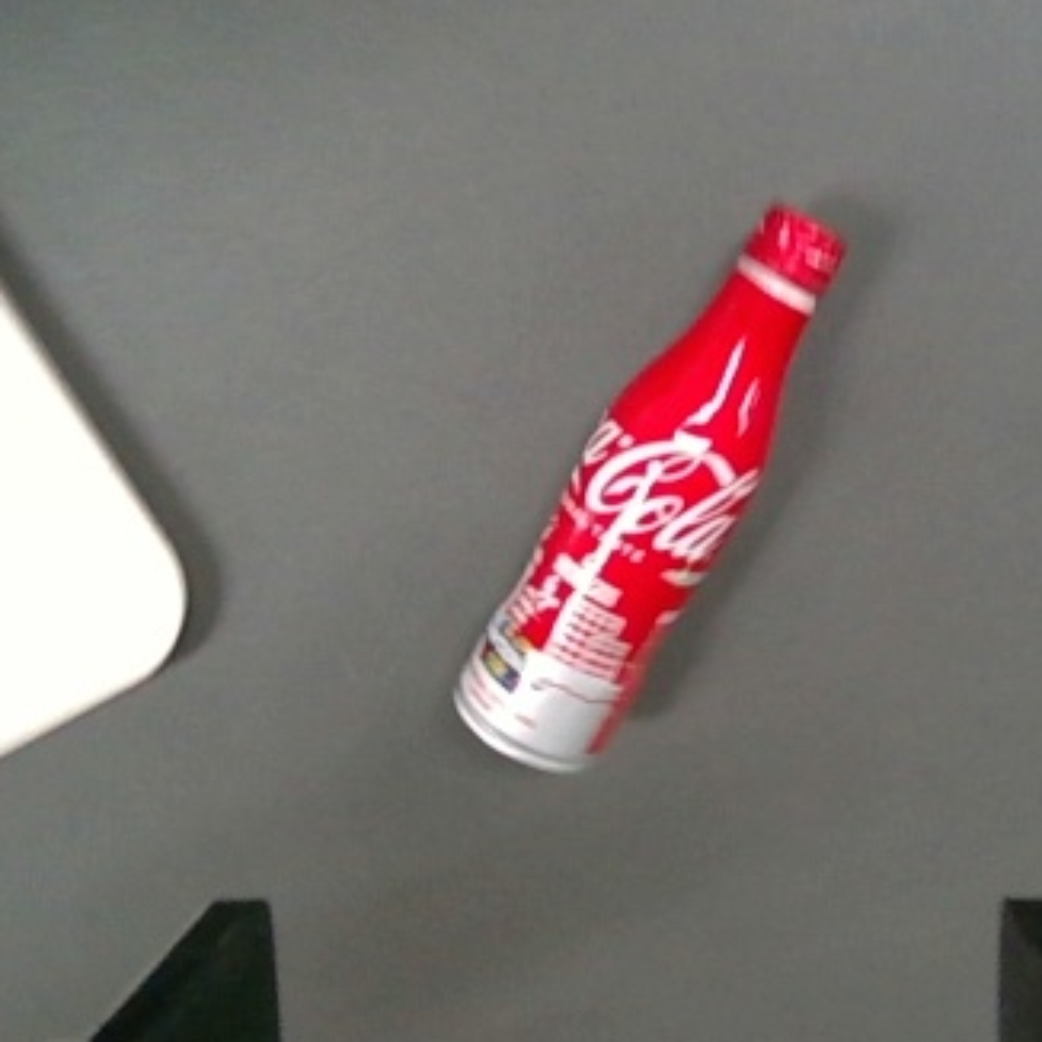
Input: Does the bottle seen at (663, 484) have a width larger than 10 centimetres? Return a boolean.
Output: False
